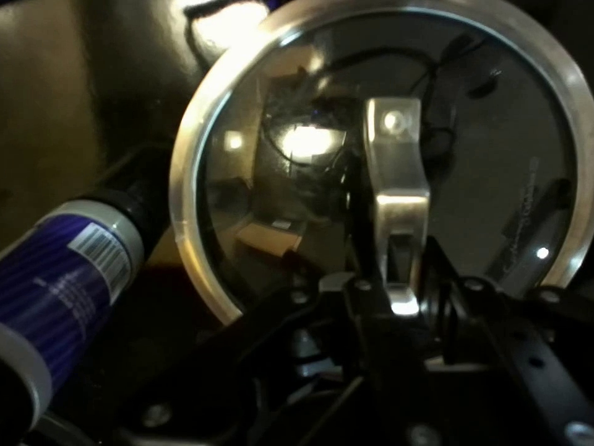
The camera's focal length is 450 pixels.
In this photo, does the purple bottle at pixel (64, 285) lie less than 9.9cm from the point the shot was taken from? No.
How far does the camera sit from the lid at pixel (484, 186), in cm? Close to 19.2cm.
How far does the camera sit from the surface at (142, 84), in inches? The camera is 7.3in from the surface at (142, 84).
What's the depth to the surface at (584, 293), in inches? Close to 8.4in.
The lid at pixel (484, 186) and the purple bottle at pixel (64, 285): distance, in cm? They're about 16.6cm apart.
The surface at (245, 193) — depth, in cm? About 19.3cm.
